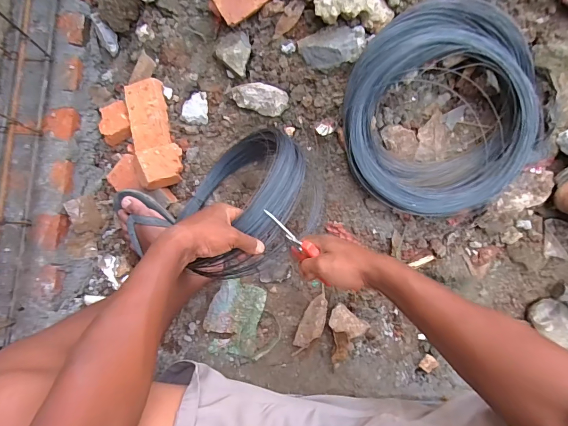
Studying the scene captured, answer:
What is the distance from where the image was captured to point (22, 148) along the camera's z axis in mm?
769

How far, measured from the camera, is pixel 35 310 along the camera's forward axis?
0.731 m

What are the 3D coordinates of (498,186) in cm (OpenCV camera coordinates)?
(36.4, -4.6, 63.9)

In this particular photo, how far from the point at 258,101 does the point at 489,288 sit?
1.943ft

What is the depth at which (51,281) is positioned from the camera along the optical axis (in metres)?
0.733

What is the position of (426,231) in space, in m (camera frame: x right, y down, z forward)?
(0.275, 0.035, 0.720)

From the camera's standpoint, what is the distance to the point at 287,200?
55.3 centimetres

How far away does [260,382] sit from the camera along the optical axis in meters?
0.746

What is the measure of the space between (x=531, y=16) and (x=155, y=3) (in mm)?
717

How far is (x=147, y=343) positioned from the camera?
0.353 metres

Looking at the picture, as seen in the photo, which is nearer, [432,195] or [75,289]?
[432,195]

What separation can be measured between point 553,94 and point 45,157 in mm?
950

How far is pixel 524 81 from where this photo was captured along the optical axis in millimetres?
588

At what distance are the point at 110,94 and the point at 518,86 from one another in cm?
81.0

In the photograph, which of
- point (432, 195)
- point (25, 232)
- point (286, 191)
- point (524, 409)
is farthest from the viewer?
point (25, 232)

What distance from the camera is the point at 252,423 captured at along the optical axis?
15.95 inches

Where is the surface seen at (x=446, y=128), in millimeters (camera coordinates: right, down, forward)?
(309, -162, 712)

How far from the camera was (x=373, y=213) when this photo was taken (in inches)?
28.61

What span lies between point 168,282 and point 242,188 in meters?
0.387

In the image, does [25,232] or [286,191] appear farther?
[25,232]

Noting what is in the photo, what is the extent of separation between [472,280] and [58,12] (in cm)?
103.5

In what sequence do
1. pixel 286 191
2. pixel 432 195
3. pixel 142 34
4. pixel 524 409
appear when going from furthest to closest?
pixel 142 34 → pixel 432 195 → pixel 286 191 → pixel 524 409
